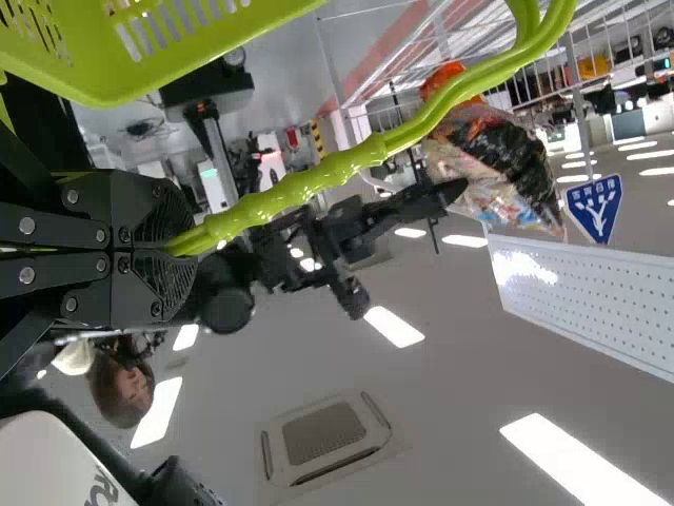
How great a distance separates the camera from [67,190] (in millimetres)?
150

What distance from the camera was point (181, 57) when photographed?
349mm
